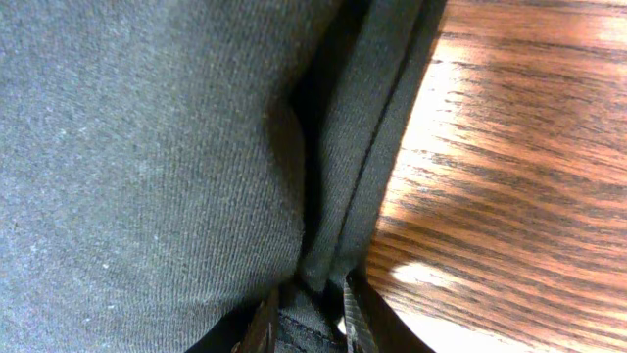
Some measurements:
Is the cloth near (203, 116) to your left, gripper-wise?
yes
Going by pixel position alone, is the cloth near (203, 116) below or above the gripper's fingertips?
above
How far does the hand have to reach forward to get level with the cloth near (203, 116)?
0.7 centimeters
